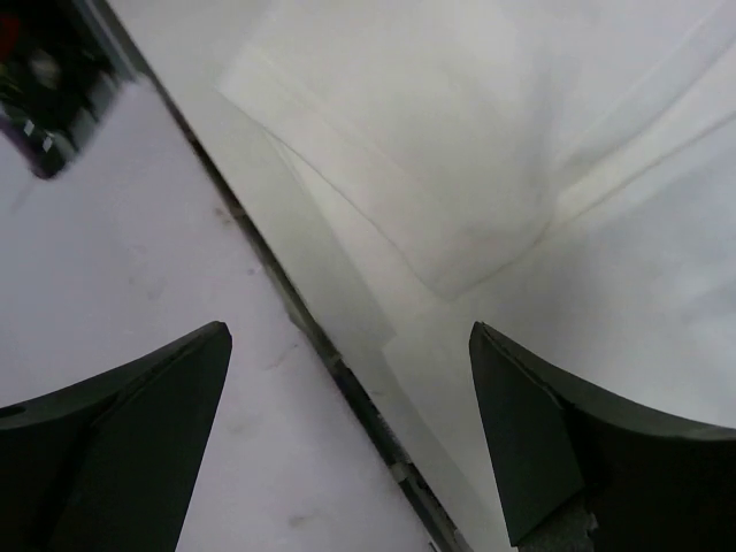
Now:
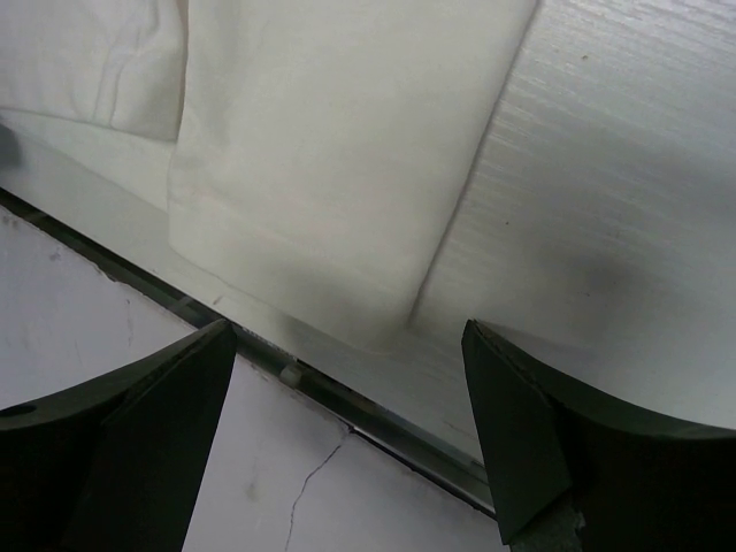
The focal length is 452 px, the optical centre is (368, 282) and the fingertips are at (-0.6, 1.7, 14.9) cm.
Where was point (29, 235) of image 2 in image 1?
[234, 238]
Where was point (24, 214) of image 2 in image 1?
[231, 207]
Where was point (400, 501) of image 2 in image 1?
out of view
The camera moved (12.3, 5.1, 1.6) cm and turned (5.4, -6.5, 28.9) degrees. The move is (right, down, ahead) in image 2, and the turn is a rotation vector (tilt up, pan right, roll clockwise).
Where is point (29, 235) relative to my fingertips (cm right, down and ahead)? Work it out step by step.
In image 1: (234, 238)
Lens distortion: small
With the camera's turn undone = (234, 238) rotated by (-5.4, 6.5, -28.9) degrees = (292, 336)
Parallax in x = 292 - 29 = 263 px
Pixels from centre = 292 - 368 = -76 px
Depth = (focal length * move right - pixels from centre * move ahead) / parallax = (452 * 12.3 - (-76) * 1.6) / 263 = (5559.6 - (-121.6)) / 263 = 5681.2 / 263 = 21.6 cm
Right of the camera ≈ -16.5 cm
Down from the camera ≈ -2.3 cm
From the fingertips = (right, down, depth) - fingertips = (-16.5, -2.3, 21.6) - (-0.6, 1.7, 14.9) = (-15.9, -4.0, 6.7) cm
Between the fingers? no
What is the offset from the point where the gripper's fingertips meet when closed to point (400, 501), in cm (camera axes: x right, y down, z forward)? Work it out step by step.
In image 1: out of view, so can't triangulate
Depth ≈ 18.6 cm
Right of the camera = (x - centre x) * depth / focal length = (400 - 368) * 18.6 / 452 = 1.3 cm
Down from the camera = (y - centre y) * depth / focal length = (501 - 282) * 18.6 / 452 = 9.0 cm
From the fingertips = (right, down, depth) - fingertips = (1.3, 9.0, 18.6) - (-0.6, 1.7, 14.9) = (1.9, 7.3, 3.7) cm
Between the fingers? no
